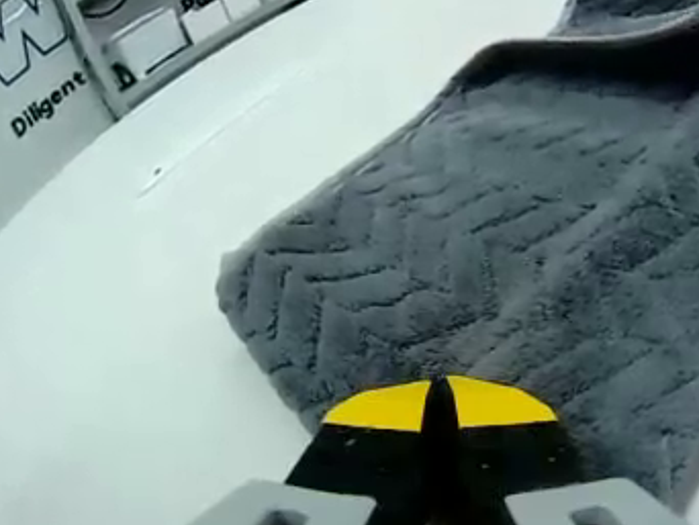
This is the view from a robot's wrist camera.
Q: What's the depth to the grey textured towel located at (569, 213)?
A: Approximately 0.135 m
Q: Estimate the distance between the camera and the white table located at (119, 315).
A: Approximately 0.252 m
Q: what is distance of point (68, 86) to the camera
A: Approximately 1.980 m
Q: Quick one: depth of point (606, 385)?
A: Approximately 0.095 m
